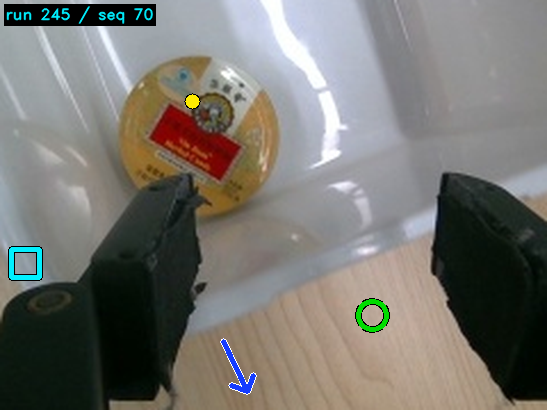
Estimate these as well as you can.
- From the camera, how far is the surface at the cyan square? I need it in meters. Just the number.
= 0.115
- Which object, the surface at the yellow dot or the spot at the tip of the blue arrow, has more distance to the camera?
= spot at the tip of the blue arrow
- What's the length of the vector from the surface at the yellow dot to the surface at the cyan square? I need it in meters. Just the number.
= 0.112
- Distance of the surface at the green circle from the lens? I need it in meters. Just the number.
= 0.261
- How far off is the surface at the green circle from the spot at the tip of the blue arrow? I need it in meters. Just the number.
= 0.075
